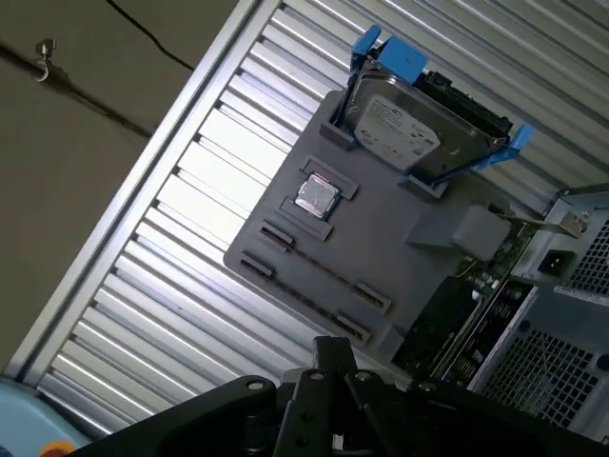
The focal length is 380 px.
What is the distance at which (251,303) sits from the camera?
14.87 inches

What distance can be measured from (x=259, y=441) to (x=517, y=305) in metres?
0.31

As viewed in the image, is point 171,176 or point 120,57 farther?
point 120,57

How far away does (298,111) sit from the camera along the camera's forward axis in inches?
14.87

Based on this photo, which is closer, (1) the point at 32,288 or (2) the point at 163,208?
(2) the point at 163,208

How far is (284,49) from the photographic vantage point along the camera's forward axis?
0.38 metres

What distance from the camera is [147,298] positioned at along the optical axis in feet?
1.24

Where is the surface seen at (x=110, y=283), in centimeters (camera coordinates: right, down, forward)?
(-19.5, 5.1, 37.6)

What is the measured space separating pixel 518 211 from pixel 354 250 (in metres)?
0.17

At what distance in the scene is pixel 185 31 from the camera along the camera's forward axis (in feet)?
3.70

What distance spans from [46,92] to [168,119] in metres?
1.05

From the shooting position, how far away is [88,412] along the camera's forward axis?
37.5cm

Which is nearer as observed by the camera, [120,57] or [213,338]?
[213,338]

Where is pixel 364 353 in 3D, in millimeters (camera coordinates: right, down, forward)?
(59, 120, 372)

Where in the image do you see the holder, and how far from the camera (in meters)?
[380, 238], 0.371 meters

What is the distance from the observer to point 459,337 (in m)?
0.30

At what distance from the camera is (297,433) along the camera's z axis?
0.08m

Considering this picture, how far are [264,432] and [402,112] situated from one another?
21.9 centimetres
